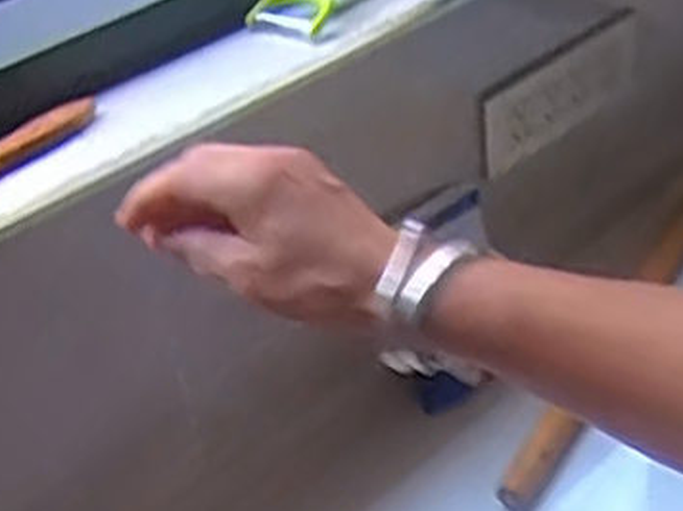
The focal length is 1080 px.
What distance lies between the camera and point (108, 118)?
66.2cm

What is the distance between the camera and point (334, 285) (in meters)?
0.41

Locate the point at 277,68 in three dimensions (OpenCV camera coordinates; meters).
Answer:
(-0.041, -0.119, 0.692)

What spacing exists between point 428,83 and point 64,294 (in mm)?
304

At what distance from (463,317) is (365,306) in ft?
0.12

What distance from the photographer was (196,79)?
2.287ft

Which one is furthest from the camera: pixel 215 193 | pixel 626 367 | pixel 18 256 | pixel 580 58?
pixel 580 58

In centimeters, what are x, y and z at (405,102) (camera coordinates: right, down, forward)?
(4.7, -11.1, 79.6)

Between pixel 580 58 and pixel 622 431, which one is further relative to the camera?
pixel 580 58

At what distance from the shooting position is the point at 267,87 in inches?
26.57

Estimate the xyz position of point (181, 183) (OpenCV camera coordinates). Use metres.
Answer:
(-0.066, -0.029, 0.442)

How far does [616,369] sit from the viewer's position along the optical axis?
37.7cm

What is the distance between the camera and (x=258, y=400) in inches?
29.53

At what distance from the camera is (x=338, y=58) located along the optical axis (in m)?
0.70

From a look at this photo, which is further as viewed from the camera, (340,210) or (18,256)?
(18,256)

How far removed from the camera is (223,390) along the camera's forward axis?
74.6 cm

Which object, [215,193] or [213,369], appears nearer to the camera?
[215,193]

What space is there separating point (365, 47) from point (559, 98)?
0.770ft

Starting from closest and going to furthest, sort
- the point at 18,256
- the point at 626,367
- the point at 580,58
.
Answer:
the point at 626,367 → the point at 18,256 → the point at 580,58

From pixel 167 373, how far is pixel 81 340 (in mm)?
63

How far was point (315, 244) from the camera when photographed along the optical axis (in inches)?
16.47

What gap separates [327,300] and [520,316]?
7.5cm
